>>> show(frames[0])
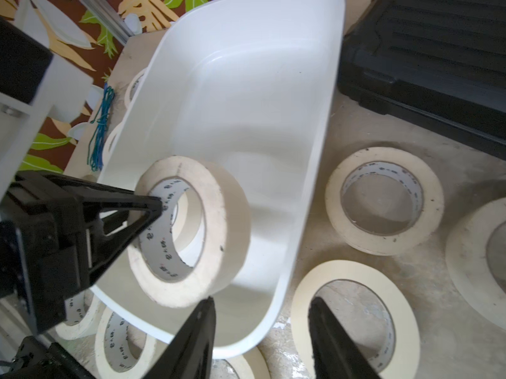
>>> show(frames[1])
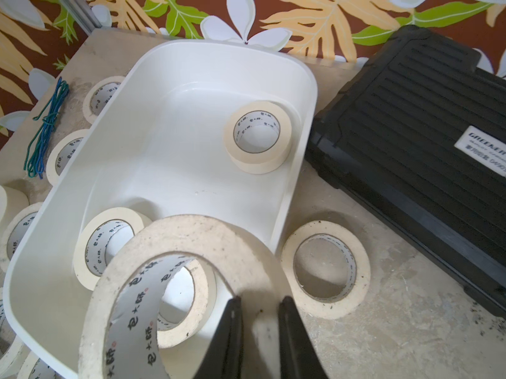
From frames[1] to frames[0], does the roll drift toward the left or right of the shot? right
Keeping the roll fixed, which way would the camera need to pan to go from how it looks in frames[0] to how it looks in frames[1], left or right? right
